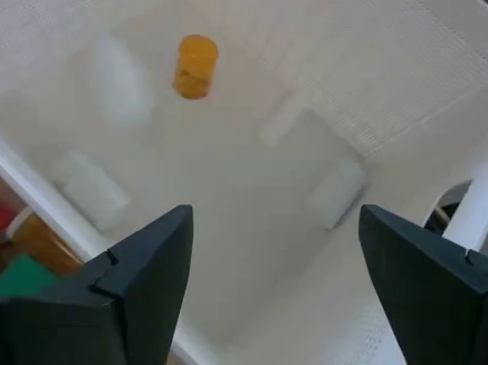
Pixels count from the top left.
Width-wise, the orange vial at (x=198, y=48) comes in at 3.6 centimetres.
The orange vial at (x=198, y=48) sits 35.3 centimetres from the camera.
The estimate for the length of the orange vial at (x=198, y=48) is 6.7 centimetres.
